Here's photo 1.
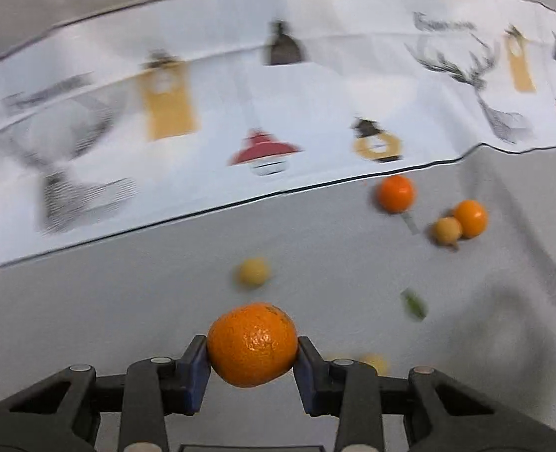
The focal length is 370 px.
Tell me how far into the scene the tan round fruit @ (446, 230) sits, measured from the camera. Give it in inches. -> Somewhere near 13.7 inches.
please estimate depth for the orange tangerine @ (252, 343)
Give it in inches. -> The orange tangerine @ (252, 343) sits about 4.7 inches away.
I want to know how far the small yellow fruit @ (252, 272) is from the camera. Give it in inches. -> That's 12.5 inches.
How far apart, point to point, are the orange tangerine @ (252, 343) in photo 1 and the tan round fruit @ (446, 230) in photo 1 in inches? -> ~11.5 inches
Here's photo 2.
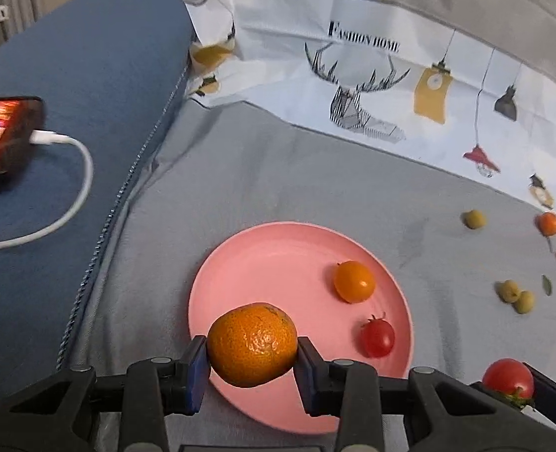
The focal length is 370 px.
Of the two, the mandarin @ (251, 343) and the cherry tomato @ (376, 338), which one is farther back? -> Probably the cherry tomato.
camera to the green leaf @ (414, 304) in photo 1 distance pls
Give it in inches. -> I'd estimate 12.2 inches.
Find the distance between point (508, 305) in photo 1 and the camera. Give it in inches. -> 12.0 inches from the camera.
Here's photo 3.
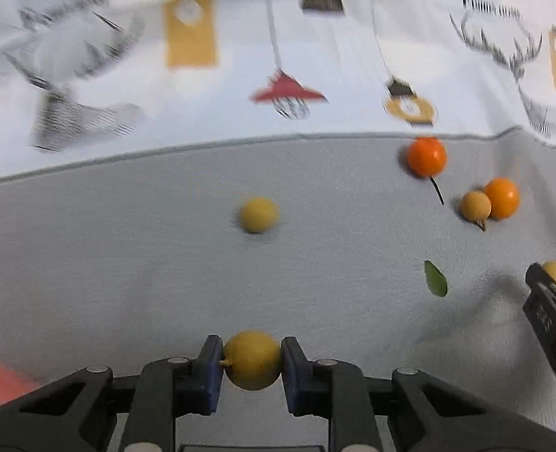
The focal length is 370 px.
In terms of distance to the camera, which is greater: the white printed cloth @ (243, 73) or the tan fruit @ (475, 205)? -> That would be the white printed cloth.
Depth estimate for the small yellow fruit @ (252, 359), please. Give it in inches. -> 4.7 inches.
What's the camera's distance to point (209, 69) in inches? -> I'd say 15.5 inches.
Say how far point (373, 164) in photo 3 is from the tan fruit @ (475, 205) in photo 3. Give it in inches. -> Looks like 4.1 inches.
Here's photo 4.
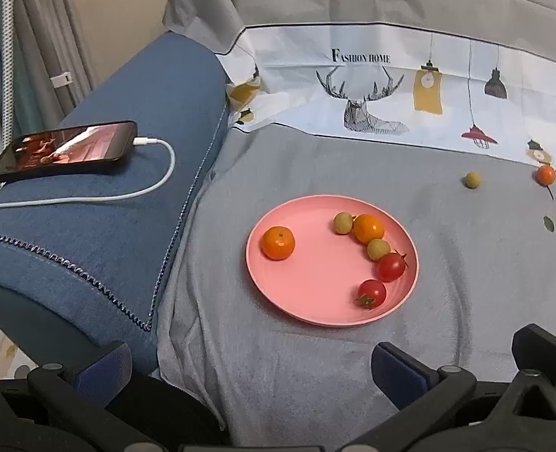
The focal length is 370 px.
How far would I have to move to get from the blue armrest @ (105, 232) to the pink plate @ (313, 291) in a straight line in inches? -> Around 9.0 inches, point to point.
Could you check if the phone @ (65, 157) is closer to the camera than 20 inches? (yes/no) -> yes
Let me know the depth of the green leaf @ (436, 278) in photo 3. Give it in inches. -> Its depth is about 10.8 inches.
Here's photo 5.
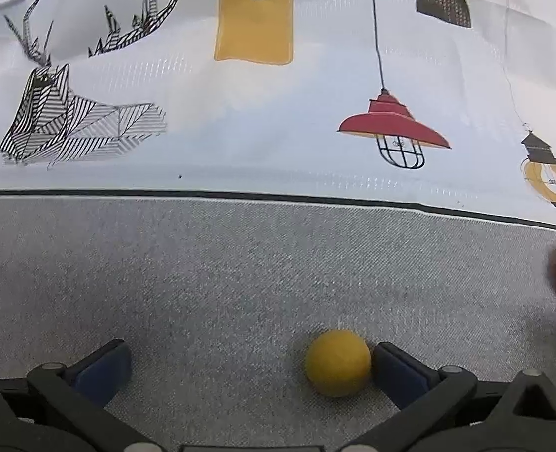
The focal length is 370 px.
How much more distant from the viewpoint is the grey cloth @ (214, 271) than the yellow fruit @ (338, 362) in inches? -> Something like 1.4 inches.
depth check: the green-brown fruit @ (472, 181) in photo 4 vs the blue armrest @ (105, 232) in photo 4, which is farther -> the green-brown fruit
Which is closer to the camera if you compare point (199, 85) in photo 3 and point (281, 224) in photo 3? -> Point (281, 224) in photo 3 is in front.
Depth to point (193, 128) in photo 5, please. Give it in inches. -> 8.7 inches or so.
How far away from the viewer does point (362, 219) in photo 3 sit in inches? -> Roughly 11.8 inches.
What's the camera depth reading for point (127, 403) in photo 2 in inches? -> It's roughly 2.8 inches from the lens.
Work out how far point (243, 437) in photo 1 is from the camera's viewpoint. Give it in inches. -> Estimated at 9.4 inches.
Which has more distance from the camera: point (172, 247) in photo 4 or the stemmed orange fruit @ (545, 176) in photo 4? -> The stemmed orange fruit @ (545, 176) in photo 4, I'd say.
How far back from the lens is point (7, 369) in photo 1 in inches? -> Roughly 10.1 inches.
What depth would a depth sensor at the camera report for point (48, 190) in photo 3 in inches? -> About 11.6 inches.
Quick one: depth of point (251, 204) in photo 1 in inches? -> Point (251, 204) in photo 1 sits about 15.0 inches away.
